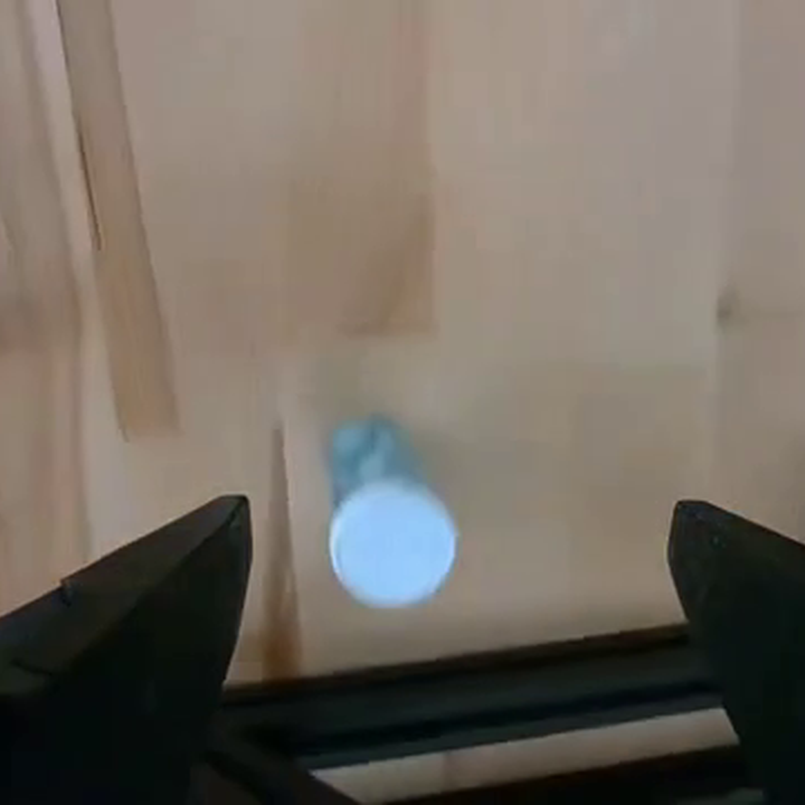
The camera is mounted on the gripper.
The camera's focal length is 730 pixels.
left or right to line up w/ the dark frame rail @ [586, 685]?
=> From what I can see, right.
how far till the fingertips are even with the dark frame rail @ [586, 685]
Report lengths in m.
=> 0.092 m along the approach axis.
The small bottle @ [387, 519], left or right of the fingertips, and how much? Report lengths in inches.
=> Looks like 0.6 in to the left.
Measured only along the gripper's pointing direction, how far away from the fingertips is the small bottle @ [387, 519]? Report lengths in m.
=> Approx. 0.039 m.
